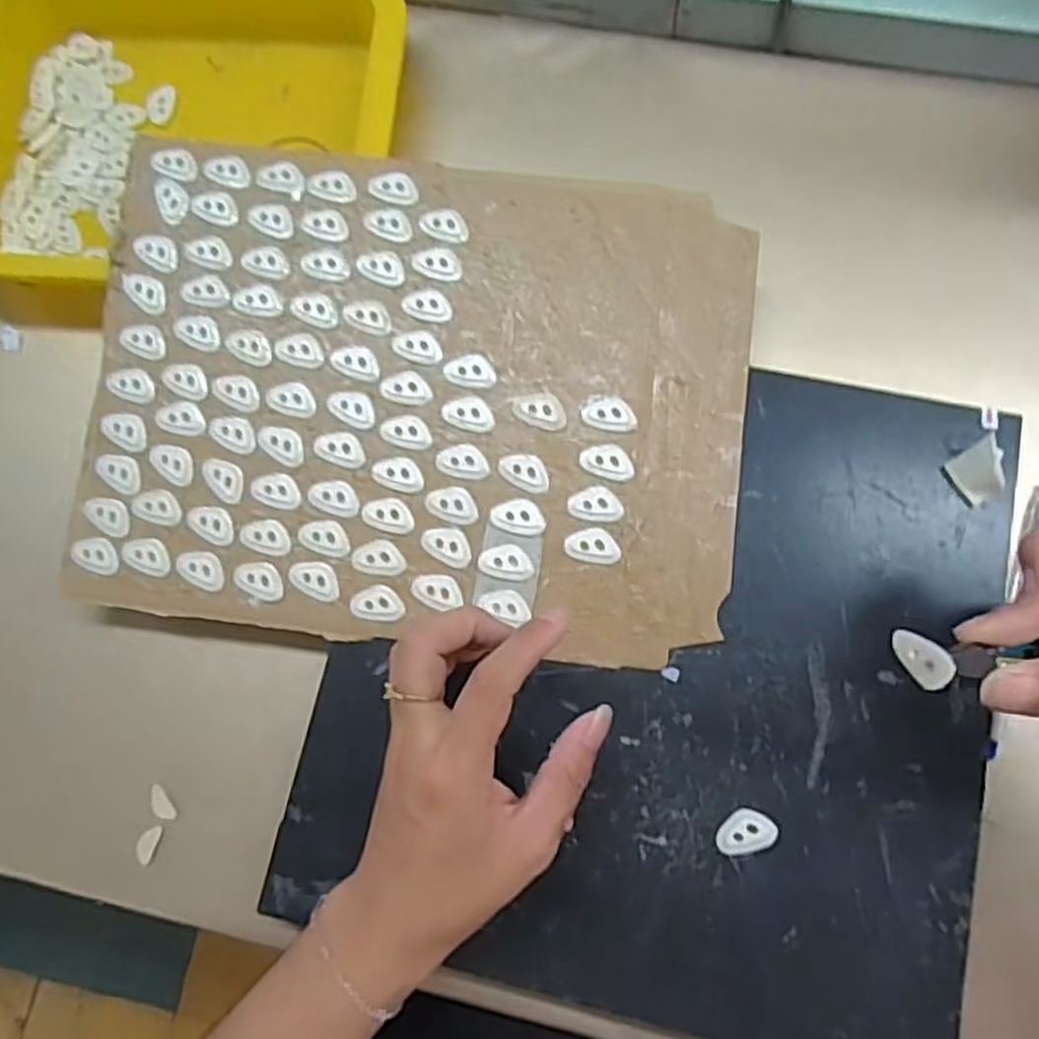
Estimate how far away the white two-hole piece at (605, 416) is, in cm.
36.7
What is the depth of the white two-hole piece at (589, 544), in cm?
36.0
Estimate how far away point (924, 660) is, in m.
0.246
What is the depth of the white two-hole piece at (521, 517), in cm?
36.4
